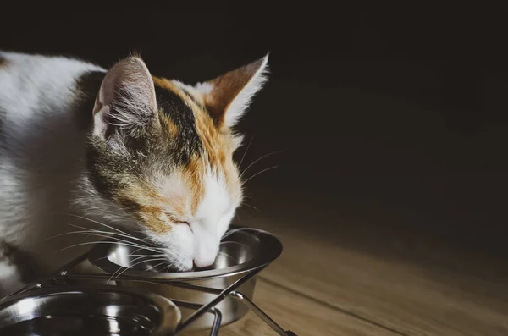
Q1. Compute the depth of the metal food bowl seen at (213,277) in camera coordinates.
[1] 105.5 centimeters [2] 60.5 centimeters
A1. 2

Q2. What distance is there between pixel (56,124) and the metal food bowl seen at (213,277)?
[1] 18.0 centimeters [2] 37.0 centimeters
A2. 1

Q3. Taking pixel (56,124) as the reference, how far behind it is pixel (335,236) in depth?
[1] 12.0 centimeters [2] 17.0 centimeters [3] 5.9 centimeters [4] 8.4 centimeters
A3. 2

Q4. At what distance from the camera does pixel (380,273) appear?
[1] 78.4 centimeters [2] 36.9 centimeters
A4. 1

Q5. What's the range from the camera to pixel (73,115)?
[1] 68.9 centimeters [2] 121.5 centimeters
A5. 1

